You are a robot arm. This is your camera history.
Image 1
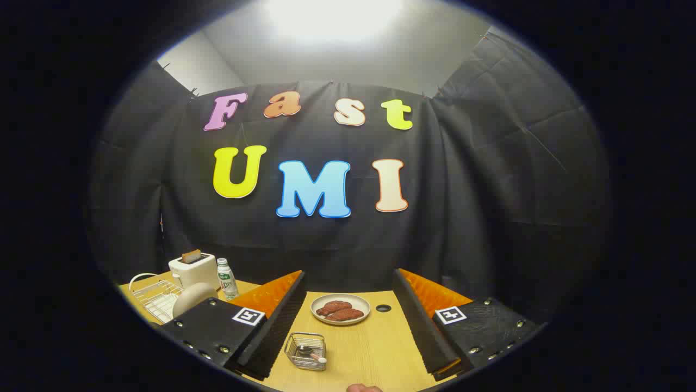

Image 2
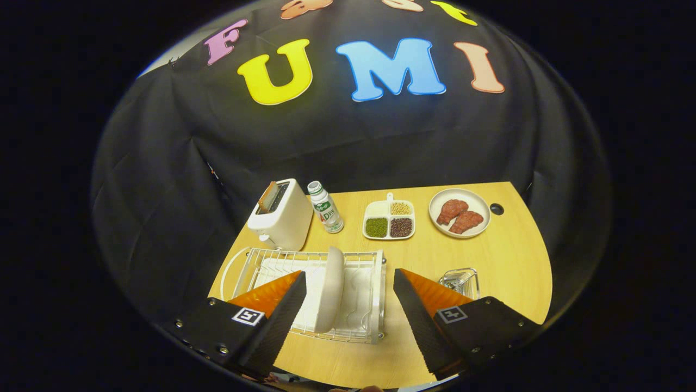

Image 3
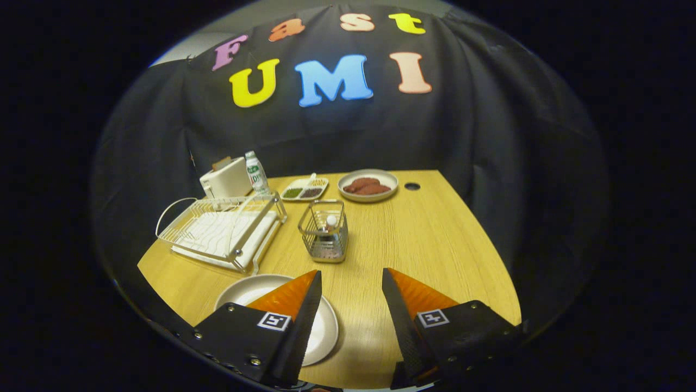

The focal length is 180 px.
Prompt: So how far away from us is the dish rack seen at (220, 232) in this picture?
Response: about 16.0 in

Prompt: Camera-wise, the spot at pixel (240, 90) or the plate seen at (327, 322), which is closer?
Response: the plate seen at (327, 322)

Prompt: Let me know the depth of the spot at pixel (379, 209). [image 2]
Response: about 21.8 in

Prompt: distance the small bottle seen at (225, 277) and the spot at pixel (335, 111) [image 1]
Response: about 37.2 in

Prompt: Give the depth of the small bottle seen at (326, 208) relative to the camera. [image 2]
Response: about 18.2 in

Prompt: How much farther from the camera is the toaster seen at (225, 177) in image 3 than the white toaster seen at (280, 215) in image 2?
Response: 2.9 in

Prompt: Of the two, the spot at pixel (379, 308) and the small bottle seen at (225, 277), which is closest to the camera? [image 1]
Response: the small bottle seen at (225, 277)

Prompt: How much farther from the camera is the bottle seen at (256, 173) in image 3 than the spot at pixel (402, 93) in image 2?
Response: 3.2 in

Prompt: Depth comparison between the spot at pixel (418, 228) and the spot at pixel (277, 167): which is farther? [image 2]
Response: the spot at pixel (277, 167)

